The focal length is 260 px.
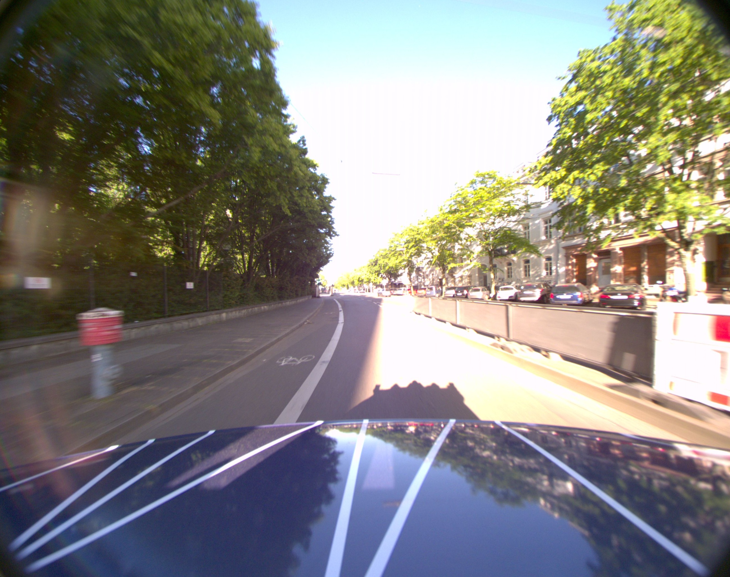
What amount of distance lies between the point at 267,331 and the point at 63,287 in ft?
19.0

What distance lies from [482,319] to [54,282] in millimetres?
11006

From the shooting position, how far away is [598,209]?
47.2 feet

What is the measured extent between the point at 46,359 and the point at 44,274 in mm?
2055

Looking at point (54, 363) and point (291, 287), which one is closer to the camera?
point (54, 363)

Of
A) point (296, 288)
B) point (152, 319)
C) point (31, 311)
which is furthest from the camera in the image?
point (296, 288)

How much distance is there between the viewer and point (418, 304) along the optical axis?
12.3 metres

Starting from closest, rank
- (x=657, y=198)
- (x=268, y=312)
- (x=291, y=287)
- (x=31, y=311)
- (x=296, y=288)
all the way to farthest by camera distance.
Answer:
(x=31, y=311) → (x=657, y=198) → (x=268, y=312) → (x=291, y=287) → (x=296, y=288)

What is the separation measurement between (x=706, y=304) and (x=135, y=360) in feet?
84.5

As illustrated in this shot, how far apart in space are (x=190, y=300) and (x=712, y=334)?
576 inches

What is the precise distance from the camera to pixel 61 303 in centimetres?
691

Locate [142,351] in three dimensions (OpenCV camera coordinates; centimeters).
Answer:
(-600, 160, 687)

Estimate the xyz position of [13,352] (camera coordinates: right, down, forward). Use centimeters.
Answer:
(-694, 120, 503)

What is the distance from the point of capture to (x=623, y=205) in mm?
11906

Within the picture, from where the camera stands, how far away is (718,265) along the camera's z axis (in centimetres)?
1522

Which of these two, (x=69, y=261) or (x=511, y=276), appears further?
(x=511, y=276)

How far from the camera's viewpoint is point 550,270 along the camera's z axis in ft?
82.2

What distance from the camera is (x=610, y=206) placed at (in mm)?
13732

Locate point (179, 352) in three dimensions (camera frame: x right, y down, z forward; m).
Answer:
(-4.98, 1.62, 6.83)

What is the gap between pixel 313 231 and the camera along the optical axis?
1815cm

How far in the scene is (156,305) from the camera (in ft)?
31.0

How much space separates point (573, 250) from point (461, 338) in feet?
73.9

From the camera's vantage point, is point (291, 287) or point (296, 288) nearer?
point (291, 287)
